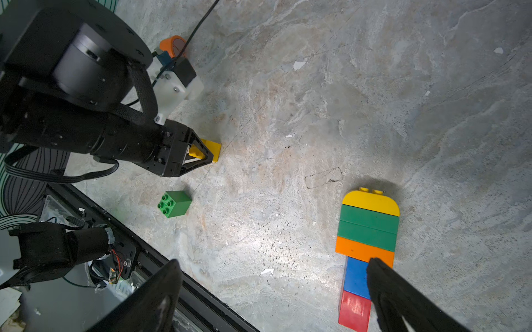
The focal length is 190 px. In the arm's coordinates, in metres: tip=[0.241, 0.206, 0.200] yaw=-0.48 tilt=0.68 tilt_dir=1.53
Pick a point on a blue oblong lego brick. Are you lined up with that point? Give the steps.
Blue oblong lego brick: at (355, 279)
Where the gripper would land if it went straight down: (315, 220)
Offset right in the picture ≈ 0.049 m
Offset up in the picture ≈ -0.060 m
Picture right, in the arm's axes = (cos(yaw), sin(yaw)) = (cos(-0.48), sin(-0.48)) = (0.887, -0.462)
Picture up, in the arm's axes = (-sin(yaw), cos(yaw)) = (0.462, 0.887)
Move = offset right · picture right + offset up · picture up = 0.049 · (0.887, -0.462) + (-0.060) · (0.462, 0.887) = (0.016, -0.076) m
Goal = tip + move = (0.241, 0.206) + (0.016, -0.076) = (0.257, 0.130) m
Distance to move = √(0.016² + (-0.076)²) = 0.078 m
Lined up (within 0.02 m)? 0.078 ≥ 0.02, so no
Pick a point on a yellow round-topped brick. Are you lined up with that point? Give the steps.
Yellow round-topped brick: at (361, 198)
Where the gripper would land if it went straight down: (315, 220)
Offset right in the picture ≈ 0.060 m
Offset up in the picture ≈ 0.031 m
Picture right, in the arm's axes = (cos(yaw), sin(yaw)) = (cos(-0.48), sin(-0.48)) = (0.887, -0.462)
Picture up, in the arm's axes = (-sin(yaw), cos(yaw)) = (0.462, 0.887)
Move = offset right · picture right + offset up · picture up = 0.060 · (0.887, -0.462) + 0.031 · (0.462, 0.887) = (0.068, 0.000) m
Goal = tip + move = (0.241, 0.206) + (0.068, 0.000) = (0.309, 0.206) m
Distance to move = √(0.068² + 0.000²) = 0.068 m
Lined up (within 0.02 m)? 0.068 ≥ 0.02, so no
